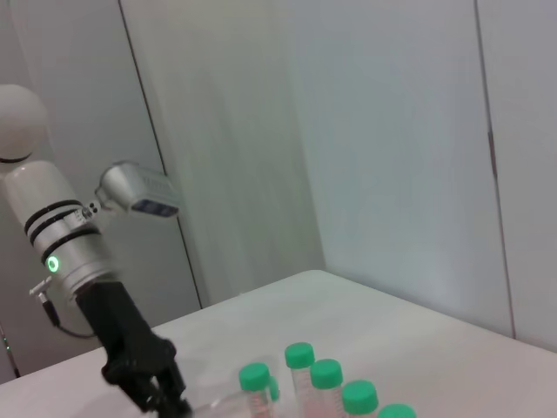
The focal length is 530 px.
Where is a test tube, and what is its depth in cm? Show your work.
Position in the image: (360, 401)
Endpoints: (342, 399), (377, 399)
Span in pixels = 377 − 342 = 35 px
Real span ≈ 2.3 cm
Distance from the camera = focal length × real span ÷ span in pixels = 530 × 2.3 ÷ 35 = 34.8 cm
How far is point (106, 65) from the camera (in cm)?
186.8
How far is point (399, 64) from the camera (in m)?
0.62
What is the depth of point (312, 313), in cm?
74.7
